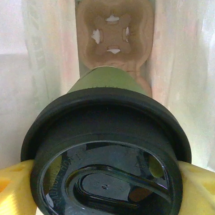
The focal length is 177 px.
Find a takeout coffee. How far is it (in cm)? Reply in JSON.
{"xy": [106, 130], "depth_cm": 6.7}
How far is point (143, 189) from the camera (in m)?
0.09
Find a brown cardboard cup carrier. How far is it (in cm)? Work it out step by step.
Location: (115, 27)
Edges: (78, 48), (151, 48)
Size in the image = 151 − 78 = 73 px
Actual size ≈ 12.0 cm
Depth = focal length × actual size ÷ size in the image = 177 × 12.0 ÷ 73 = 29.1 cm
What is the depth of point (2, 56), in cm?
30.0
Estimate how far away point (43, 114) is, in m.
0.08
